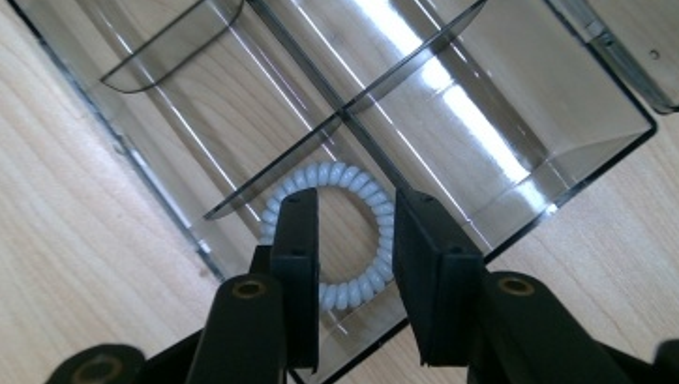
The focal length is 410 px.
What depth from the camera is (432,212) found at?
88mm

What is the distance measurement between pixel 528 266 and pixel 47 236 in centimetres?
19.0

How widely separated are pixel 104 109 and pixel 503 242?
119 millimetres

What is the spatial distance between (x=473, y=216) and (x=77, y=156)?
0.159 metres

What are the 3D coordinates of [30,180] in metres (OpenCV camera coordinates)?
(-0.125, -0.005, 0.158)

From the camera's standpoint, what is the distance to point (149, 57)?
13.9cm

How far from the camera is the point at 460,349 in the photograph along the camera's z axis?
0.078 m

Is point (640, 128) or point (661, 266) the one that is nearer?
point (640, 128)

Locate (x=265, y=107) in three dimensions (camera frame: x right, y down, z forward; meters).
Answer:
(-0.029, -0.033, 0.159)

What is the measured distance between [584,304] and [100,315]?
0.189 meters

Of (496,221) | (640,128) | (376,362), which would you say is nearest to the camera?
(640,128)

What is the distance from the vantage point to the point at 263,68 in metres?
0.159

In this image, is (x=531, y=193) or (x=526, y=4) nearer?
(x=531, y=193)

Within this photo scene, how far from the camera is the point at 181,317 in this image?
0.157 m

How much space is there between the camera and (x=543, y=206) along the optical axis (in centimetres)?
11.6

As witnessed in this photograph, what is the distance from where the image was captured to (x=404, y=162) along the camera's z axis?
6.26 inches

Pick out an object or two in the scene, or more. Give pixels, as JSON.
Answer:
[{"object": "white coil hair tie", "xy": [334, 236]}, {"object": "clear divided box", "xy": [573, 100]}]

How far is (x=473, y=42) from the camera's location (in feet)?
0.523
